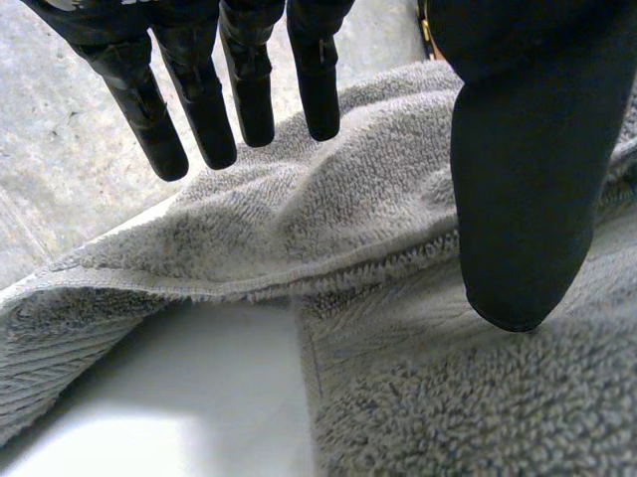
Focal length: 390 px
Question: From where this photo was taken, how far away is the spot at (36, 195)?
Answer: Approx. 521 millimeters.

Question: please estimate depth for the spot at (85, 175)
Answer: Approx. 562 millimeters.

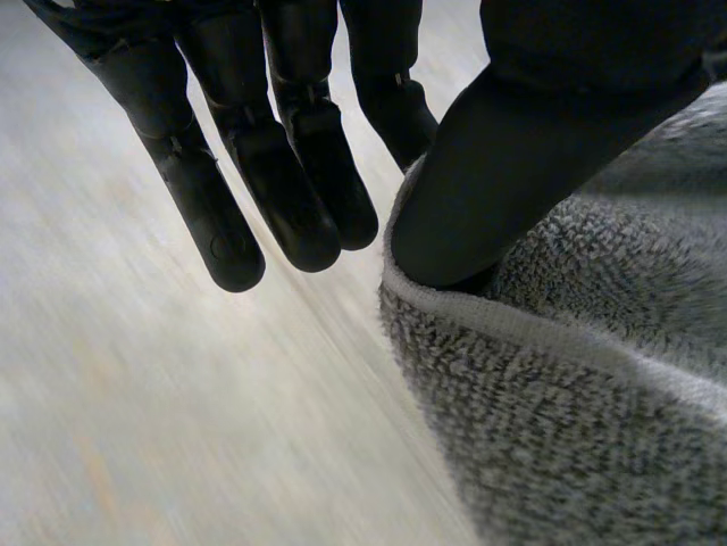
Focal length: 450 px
Question: From where this photo was taken, how far away is the spot at (66, 81)?
Answer: Approx. 932 millimeters.

Question: please estimate depth for the spot at (197, 403)
Answer: Approx. 601 millimeters.

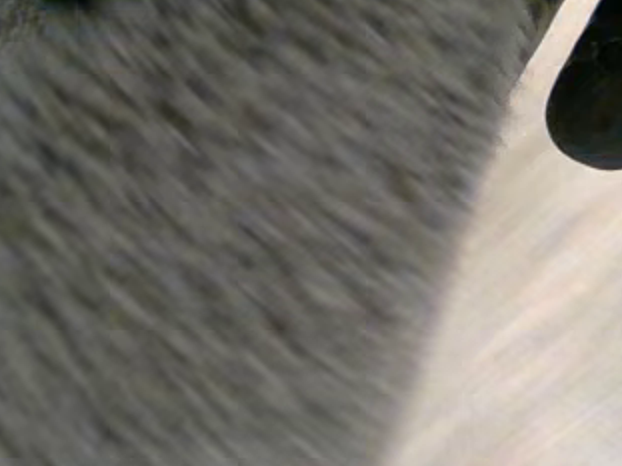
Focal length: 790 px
Question: From where this photo was taken, how far away is the spot at (519, 433)?
Answer: Approx. 543 millimeters.

Question: please estimate depth for the spot at (613, 201)
Answer: Approx. 549 millimeters.

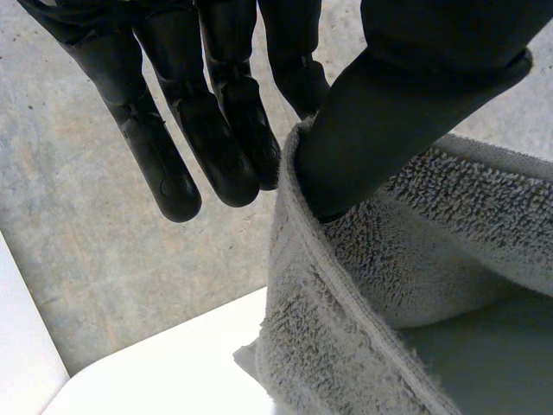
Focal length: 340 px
Question: From where this photo was taken, how far away is the spot at (4, 160)?
Answer: Approx. 593 millimeters.

Question: please estimate depth for the spot at (62, 213)
Answer: Approx. 612 millimeters.

